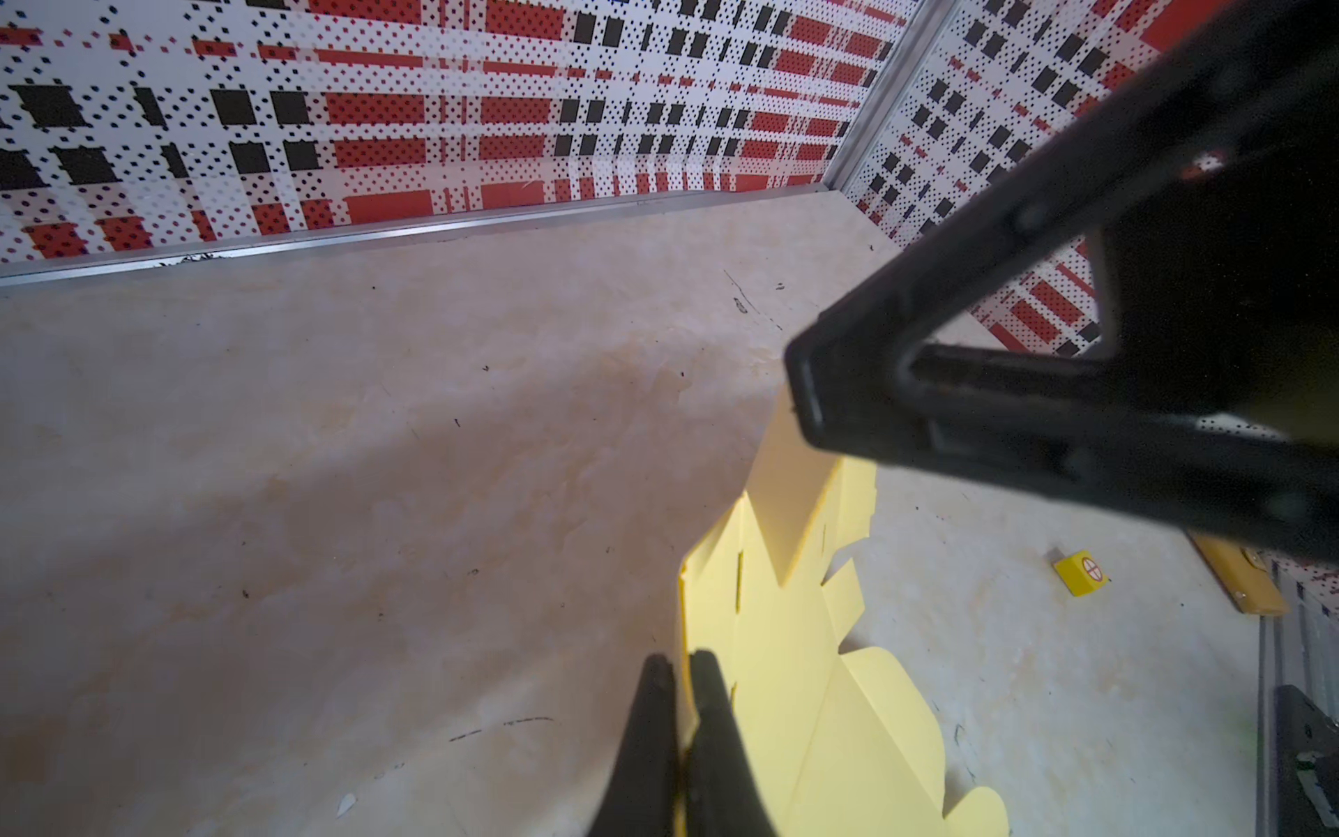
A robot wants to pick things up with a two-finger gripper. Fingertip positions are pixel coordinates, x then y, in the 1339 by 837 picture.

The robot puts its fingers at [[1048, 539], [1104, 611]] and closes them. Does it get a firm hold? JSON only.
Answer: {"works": true}

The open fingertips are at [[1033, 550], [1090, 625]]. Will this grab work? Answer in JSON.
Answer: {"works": false, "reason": "misses"}

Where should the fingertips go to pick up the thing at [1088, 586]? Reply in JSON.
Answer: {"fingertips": [[1059, 551], [1091, 601]]}

